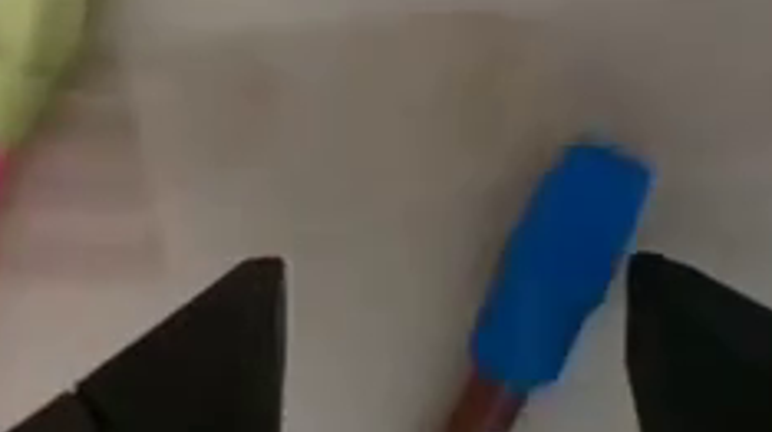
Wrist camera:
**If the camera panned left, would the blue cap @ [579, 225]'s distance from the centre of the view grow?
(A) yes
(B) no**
A

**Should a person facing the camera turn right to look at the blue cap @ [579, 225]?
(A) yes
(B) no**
B

